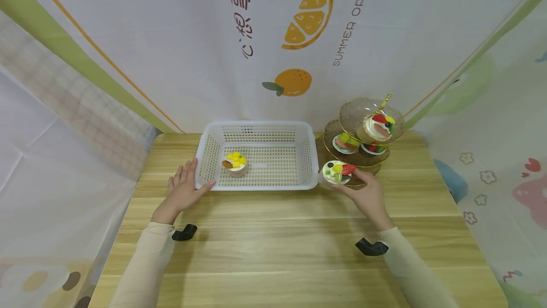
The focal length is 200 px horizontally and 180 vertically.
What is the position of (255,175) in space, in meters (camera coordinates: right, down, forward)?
(-0.073, 0.079, 0.661)

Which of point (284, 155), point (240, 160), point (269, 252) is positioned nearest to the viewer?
point (269, 252)

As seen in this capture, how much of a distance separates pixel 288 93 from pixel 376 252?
1.535 feet

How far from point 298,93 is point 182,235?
48.5 cm

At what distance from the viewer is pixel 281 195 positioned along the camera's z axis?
622 millimetres

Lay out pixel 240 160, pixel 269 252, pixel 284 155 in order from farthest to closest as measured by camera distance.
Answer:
1. pixel 284 155
2. pixel 240 160
3. pixel 269 252

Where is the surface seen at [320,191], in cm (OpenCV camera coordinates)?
(13.5, 12.9, 62.9)

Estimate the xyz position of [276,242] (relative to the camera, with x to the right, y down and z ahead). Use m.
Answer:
(-0.003, 0.268, 0.549)

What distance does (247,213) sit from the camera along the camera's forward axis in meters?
0.587

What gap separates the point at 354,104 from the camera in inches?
20.64

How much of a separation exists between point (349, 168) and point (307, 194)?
194 mm

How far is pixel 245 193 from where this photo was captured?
24.53 inches

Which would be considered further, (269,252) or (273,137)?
(273,137)

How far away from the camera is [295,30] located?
0.384 m

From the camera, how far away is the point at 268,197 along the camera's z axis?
620 millimetres

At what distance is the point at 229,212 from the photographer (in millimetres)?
588

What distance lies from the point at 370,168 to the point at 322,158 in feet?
0.523

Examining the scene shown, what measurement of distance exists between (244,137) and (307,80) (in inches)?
12.18

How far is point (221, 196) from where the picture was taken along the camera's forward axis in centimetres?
62.2

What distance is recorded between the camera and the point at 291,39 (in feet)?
1.310

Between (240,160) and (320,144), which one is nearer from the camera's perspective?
(240,160)

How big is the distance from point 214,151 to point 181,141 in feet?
0.549

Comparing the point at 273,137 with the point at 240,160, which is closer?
the point at 240,160
